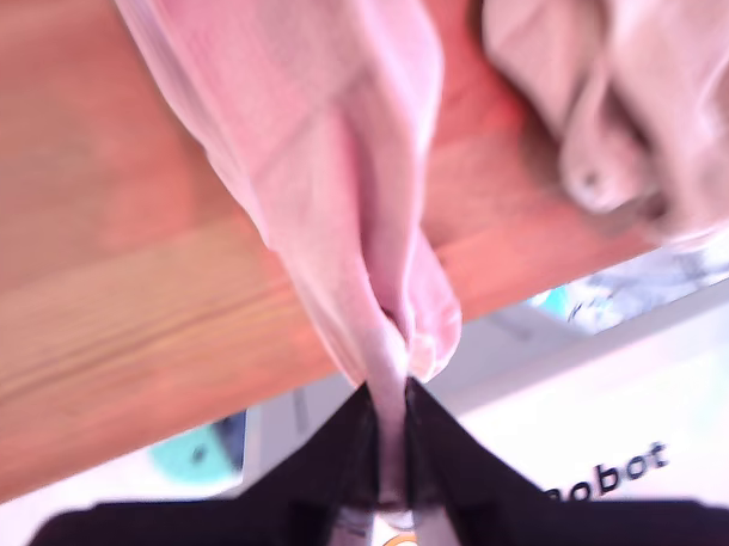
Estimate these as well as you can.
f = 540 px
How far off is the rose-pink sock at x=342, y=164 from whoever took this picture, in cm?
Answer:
16.8 cm.
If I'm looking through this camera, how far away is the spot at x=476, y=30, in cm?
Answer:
17.9 cm.
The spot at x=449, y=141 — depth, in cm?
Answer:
19.2 cm.
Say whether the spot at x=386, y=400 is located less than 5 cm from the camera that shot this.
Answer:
No.
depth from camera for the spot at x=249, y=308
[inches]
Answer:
8.0 in.
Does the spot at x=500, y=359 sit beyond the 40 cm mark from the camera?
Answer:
No.
